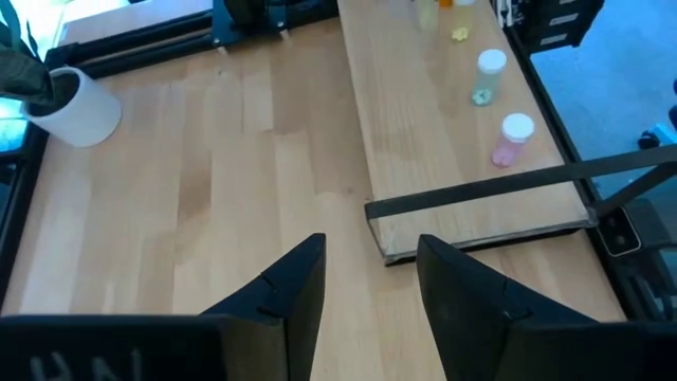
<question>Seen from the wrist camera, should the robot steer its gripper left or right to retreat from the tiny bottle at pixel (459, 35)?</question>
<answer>left</answer>
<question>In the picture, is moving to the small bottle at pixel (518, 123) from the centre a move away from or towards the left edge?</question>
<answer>away from</answer>
